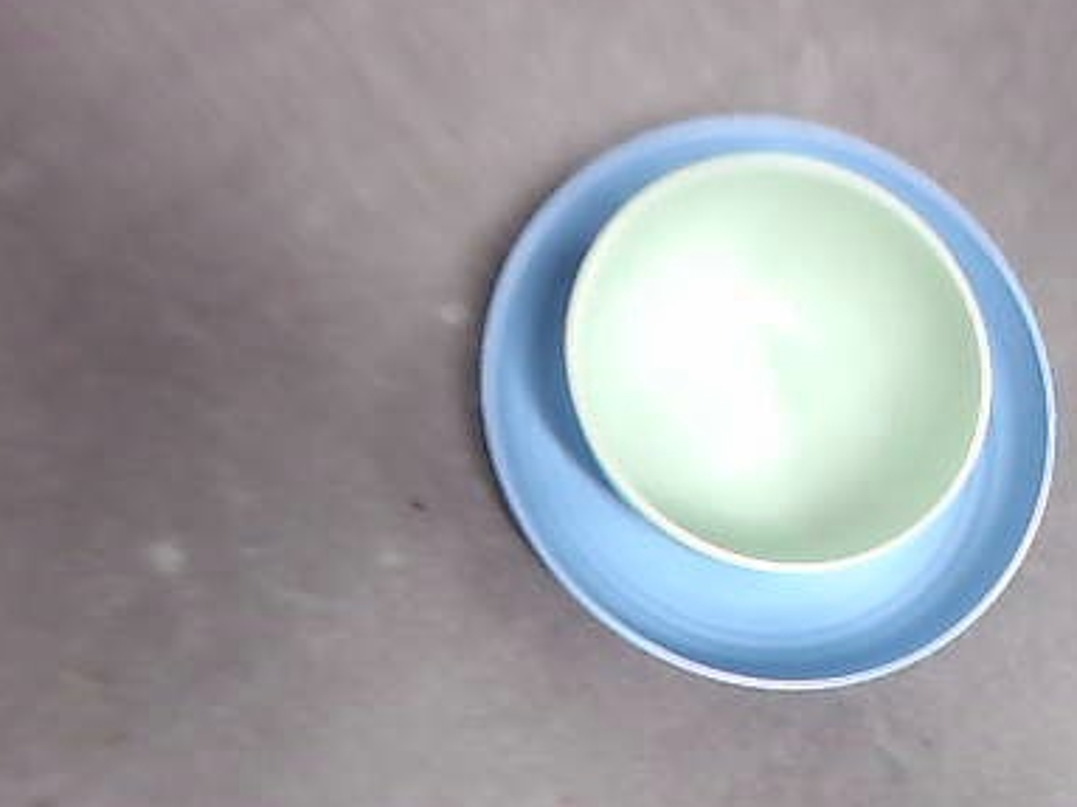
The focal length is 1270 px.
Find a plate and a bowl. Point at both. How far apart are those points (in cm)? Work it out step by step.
Plate: pixel (735, 622), depth ≈ 43.2 cm
Bowl: pixel (771, 333), depth ≈ 45.4 cm
Offset in the image plane ≈ 10.4 cm
Depth offset = 45.4 − 43.2 = 2.2 cm
Distance = √(offset in the image plane² + depth offset²) = √(10.4² + 2.2²) = 10.6 cm
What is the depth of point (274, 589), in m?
0.41
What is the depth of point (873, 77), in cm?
49.7
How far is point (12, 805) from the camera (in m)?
0.39
